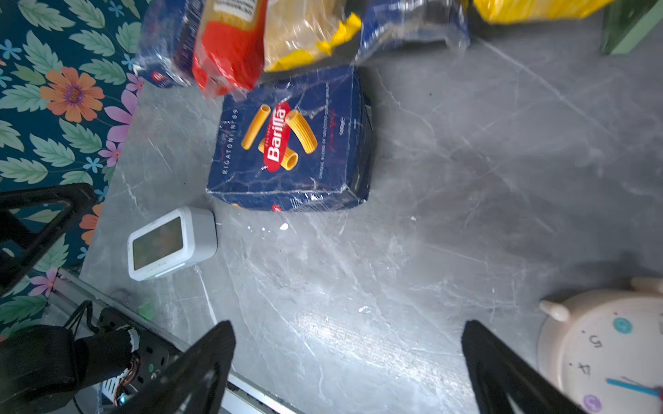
Query: Is the clock @ column 599, row 352 less than 9 cm from the gripper's fingertips? Format: JSON
Result: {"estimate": false}
